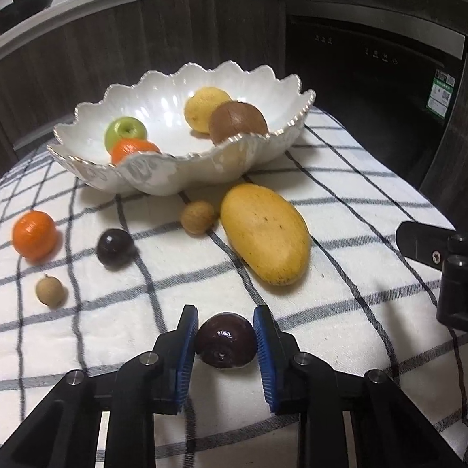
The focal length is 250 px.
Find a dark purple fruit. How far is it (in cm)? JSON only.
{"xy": [114, 249], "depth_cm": 16.5}
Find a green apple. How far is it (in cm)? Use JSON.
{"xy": [126, 126], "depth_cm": 22.2}
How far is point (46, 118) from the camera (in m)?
0.580
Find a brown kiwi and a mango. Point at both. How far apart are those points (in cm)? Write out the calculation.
Brown kiwi: at (233, 117), depth ≈ 20.3 cm
Mango: at (265, 228), depth ≈ 14.8 cm
Difference across the image ≈ 10.8 cm
Depth difference = 20.3 - 14.8 = 5.5 cm
Distance = √(difference across the image² + depth difference²) = √(10.8² + 5.5²) = 12.1 cm
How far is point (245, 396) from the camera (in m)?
0.117
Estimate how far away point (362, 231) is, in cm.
18.1
